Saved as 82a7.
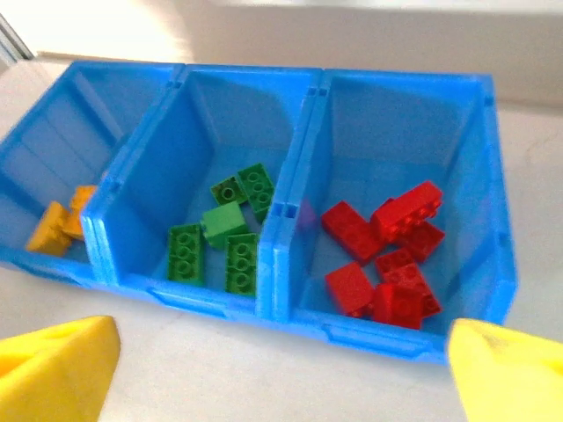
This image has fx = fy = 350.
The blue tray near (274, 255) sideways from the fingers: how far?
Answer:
Left 0.6cm.
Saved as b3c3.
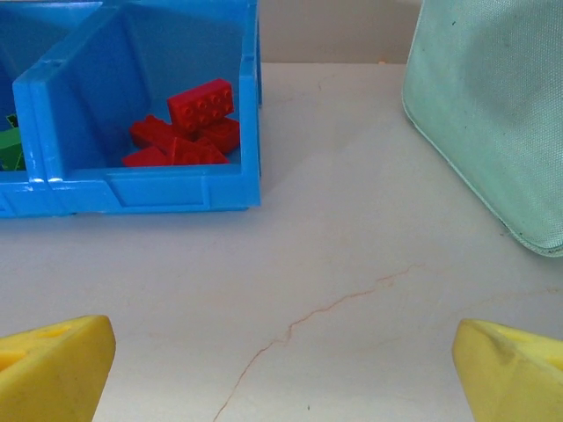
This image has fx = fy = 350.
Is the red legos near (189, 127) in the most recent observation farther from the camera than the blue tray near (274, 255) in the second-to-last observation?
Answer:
Yes.
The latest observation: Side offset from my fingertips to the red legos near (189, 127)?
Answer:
Left 8.9cm.
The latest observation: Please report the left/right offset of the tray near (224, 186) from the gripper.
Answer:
Left 4.4cm.
